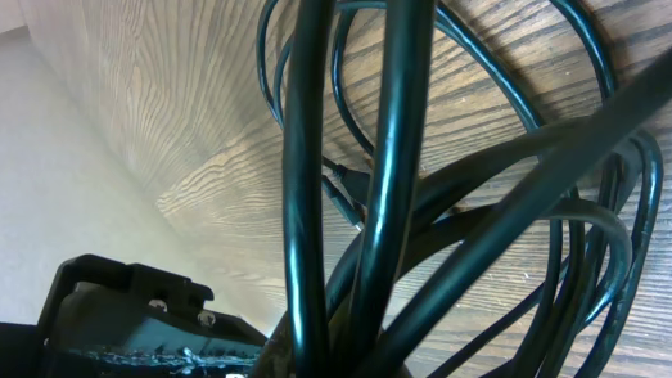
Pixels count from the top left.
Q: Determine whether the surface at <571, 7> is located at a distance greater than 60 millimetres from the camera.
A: Yep.
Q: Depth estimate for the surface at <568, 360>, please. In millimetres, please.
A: The surface at <568, 360> sits about 206 millimetres away.
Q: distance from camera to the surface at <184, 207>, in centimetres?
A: The surface at <184, 207> sits about 65.4 centimetres away.
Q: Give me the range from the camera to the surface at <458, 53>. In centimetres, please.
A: Approximately 15.1 centimetres.
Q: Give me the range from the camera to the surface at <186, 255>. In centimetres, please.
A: Somewhere near 88.4 centimetres.
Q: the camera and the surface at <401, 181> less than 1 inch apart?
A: Nope.
